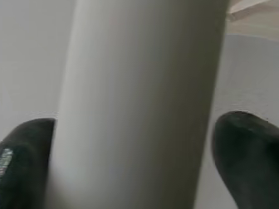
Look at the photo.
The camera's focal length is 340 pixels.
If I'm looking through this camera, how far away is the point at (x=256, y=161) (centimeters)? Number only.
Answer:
7.8
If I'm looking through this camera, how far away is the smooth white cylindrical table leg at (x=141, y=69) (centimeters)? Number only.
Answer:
6.2
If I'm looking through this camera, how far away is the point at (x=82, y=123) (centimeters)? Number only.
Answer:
6.5
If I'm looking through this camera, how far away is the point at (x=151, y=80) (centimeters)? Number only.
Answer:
6.2
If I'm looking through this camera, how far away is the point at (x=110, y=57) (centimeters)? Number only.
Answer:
6.3
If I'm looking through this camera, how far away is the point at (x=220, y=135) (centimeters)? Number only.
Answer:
9.8
